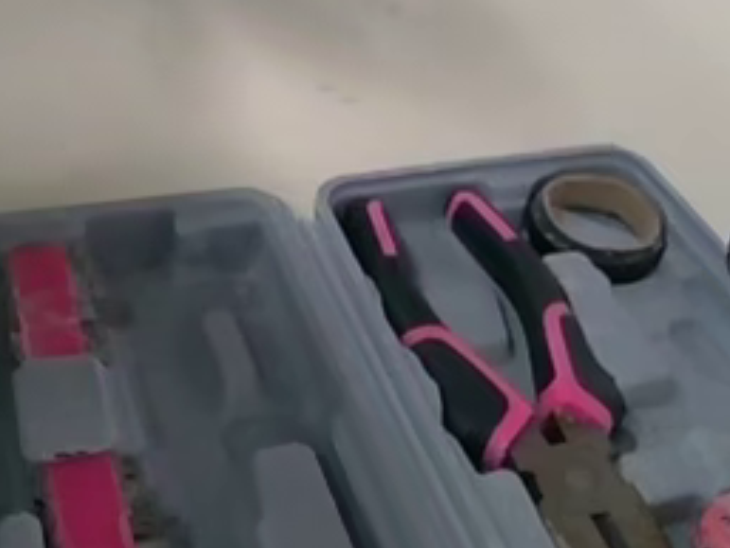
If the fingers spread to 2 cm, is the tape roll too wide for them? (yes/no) yes
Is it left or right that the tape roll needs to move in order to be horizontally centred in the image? left
